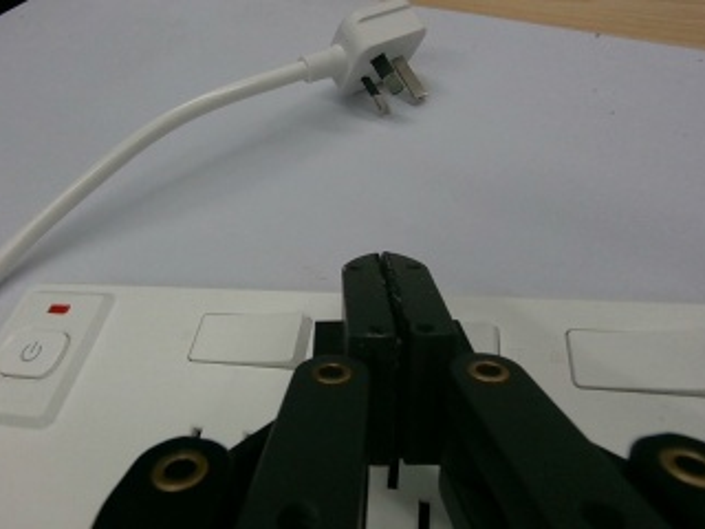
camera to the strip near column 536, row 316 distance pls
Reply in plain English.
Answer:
The depth is 110 millimetres.
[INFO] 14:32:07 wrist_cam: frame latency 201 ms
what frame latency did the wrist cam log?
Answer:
The wrist cam logged a frame latency of 201 ms.
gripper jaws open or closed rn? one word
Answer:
Closed
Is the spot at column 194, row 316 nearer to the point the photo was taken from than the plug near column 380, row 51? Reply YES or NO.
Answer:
YES
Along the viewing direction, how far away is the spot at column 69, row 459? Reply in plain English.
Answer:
It's about 105 millimetres away.
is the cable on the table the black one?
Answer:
No, the cable is white.
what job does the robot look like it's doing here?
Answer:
It seems to be working with a power strip, probably to plug something in.
